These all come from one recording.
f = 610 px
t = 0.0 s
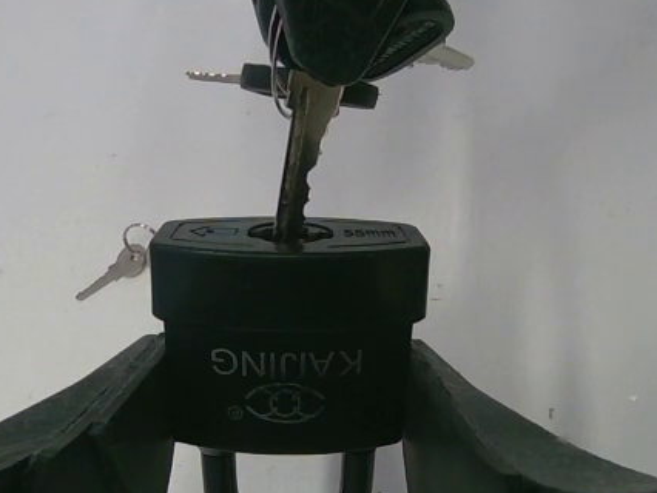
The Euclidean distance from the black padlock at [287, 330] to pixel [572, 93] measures 0.217 m.
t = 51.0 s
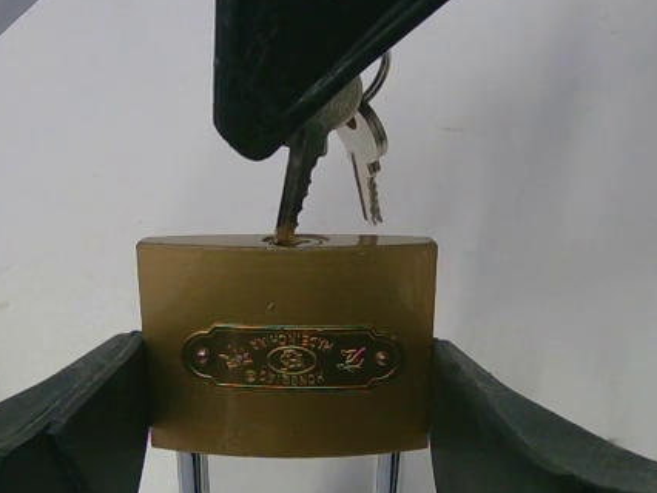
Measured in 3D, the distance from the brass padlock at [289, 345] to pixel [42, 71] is 0.506 m.
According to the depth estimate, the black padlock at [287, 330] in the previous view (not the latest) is 0.118 m from the camera.
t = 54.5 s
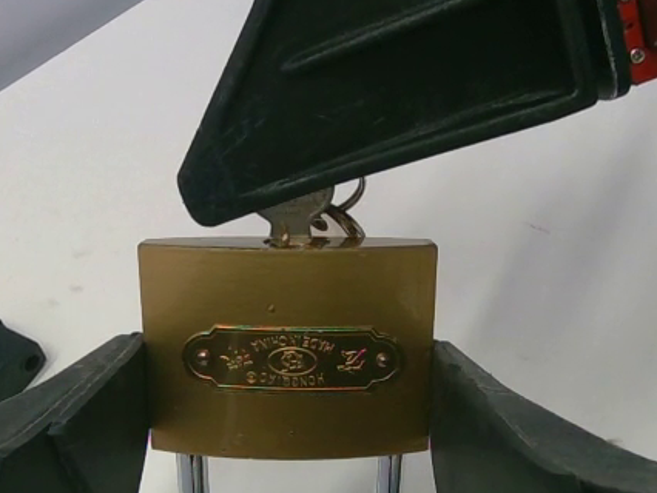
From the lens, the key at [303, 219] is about 0.137 m away.
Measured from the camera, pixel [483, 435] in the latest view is 0.095 m away.
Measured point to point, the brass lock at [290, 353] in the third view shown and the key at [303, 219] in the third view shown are 0.030 m apart.
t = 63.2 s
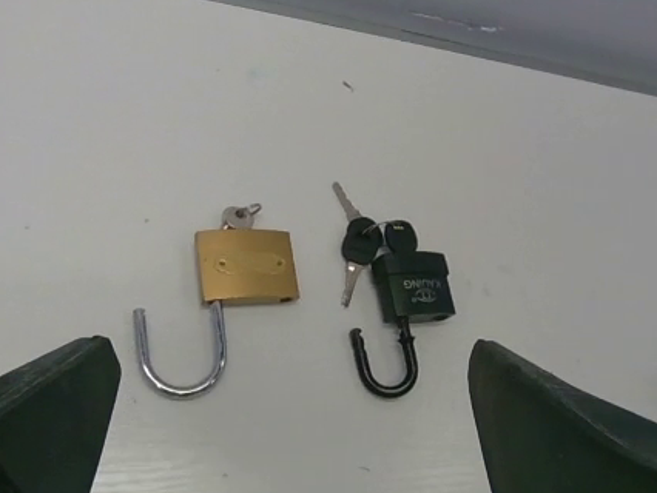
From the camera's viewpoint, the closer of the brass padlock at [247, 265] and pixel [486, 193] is the brass padlock at [247, 265].
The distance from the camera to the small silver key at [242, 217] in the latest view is 0.437 m.
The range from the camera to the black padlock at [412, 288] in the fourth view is 0.429 m.
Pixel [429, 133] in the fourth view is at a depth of 0.549 m.
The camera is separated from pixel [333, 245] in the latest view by 0.456 m.
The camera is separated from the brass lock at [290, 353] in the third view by 0.130 m.
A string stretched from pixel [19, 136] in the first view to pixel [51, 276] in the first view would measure 0.118 m.
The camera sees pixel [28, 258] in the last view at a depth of 0.374 m.
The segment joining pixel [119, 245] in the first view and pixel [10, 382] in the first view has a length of 0.088 m.
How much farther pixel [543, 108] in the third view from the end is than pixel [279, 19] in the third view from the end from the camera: 0.240 m.
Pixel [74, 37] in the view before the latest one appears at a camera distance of 0.660 m.
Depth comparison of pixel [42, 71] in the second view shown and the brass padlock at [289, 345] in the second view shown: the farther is pixel [42, 71] in the second view shown.
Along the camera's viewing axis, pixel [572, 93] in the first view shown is 0.279 m out.
